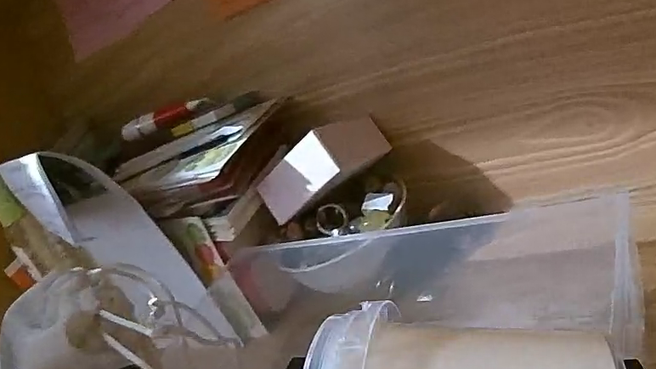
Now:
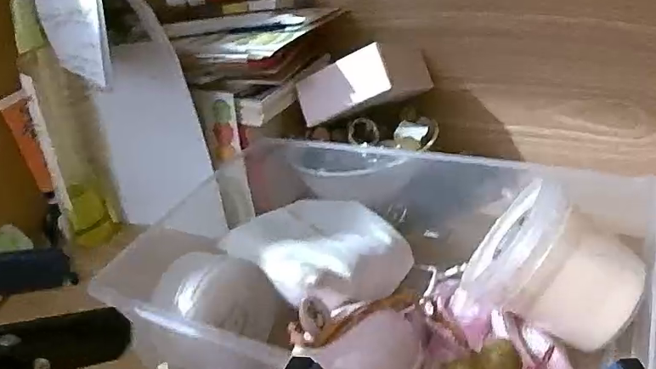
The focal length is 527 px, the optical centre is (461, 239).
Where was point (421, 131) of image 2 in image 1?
[387, 199]
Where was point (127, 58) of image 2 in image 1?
[98, 209]
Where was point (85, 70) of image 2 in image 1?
[60, 232]
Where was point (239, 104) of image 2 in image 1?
[208, 224]
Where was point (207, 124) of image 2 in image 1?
[187, 248]
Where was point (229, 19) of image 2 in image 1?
[179, 143]
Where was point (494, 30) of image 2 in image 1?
[432, 74]
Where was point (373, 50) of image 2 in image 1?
[312, 138]
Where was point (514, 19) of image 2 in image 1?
[447, 57]
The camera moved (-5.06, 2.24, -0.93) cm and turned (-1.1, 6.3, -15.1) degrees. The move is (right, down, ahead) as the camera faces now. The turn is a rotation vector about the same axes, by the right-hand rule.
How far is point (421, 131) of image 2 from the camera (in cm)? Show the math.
In image 1: (387, 199)
Lens distortion: small
Without the rotation = (387, 199) rotated by (1.1, -6.3, 15.1) degrees = (342, 162)
Disparity in x = 342 - 421 = -79 px
Pixels from centre = 342 - 461 = -119 px
Depth = (focal length * move right - pixels from centre * move ahead) / disparity = (527 * (-5.06) - (-119) * (-0.93)) / (-79) = (-2666.62 - 110.67) / (-79) = -2777.29 / (-79) = 35.2 cm
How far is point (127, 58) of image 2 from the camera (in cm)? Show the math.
In image 1: (98, 209)
Lens distortion: too large to triangulate
Depth ≈ 29.3 cm
